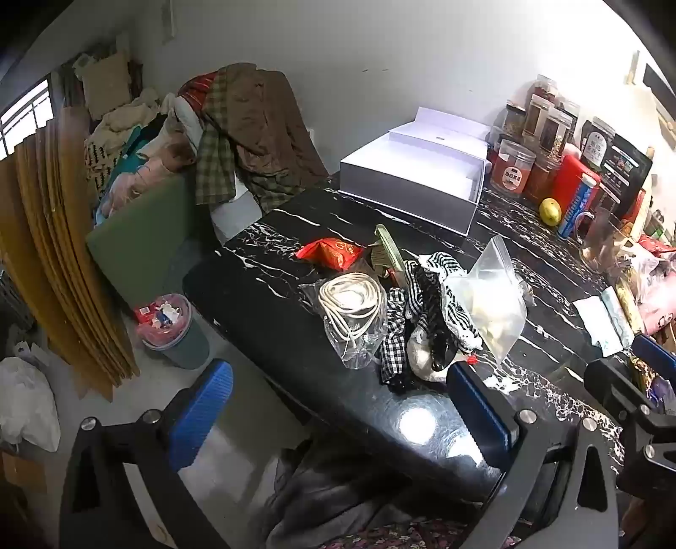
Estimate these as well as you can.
Tell me: the red snack packet at 336,254 or the white box at 426,170, which is nearer the camera?
The red snack packet.
How much jaw opening does the red snack packet at 336,254 require?
3.4 cm.
The red snack packet at 336,254 from the white box at 426,170, distance?
34.5 cm.
